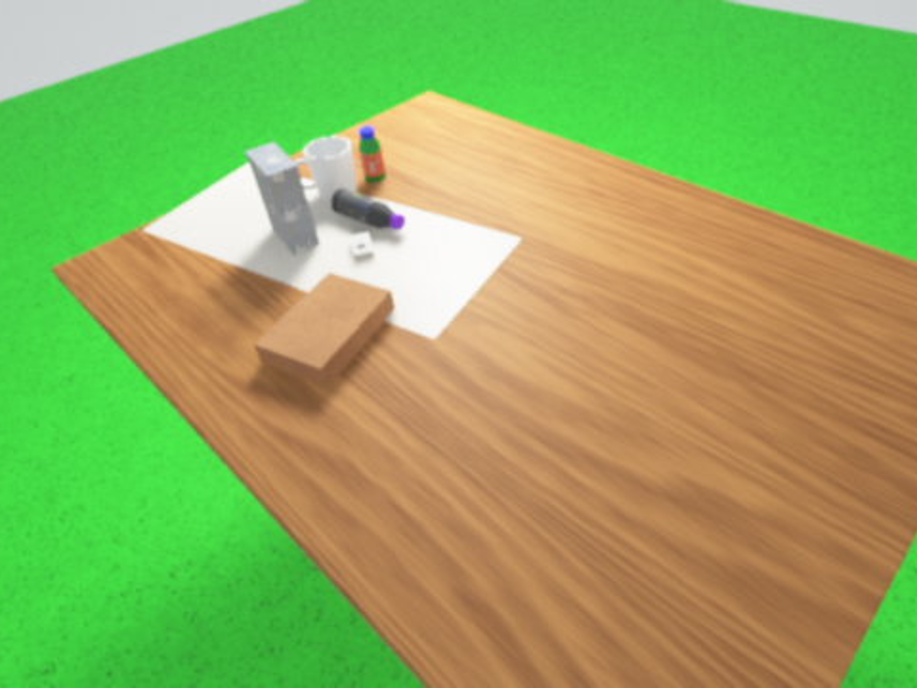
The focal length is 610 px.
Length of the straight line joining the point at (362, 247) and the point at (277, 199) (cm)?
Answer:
About 16.4 centimetres
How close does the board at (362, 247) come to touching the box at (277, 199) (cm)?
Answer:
About 5.7 centimetres
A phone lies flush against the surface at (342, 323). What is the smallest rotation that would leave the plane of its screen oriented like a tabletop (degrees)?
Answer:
About 1°
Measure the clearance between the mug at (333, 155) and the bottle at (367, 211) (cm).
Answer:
About 2.5 centimetres
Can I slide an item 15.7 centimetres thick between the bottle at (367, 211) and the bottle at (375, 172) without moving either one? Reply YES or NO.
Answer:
NO
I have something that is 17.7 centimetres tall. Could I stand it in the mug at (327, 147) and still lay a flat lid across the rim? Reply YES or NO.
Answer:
NO
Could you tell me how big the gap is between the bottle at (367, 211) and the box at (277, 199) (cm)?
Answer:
About 6.0 centimetres
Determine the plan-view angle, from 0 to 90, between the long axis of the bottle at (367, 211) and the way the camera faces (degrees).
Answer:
About 49°
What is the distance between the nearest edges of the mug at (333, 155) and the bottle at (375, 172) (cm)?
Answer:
About 2.1 centimetres
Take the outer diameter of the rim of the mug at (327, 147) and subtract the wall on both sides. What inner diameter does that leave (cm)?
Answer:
About 8.6 centimetres
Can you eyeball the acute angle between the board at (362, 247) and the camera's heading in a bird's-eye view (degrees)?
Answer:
About 10°
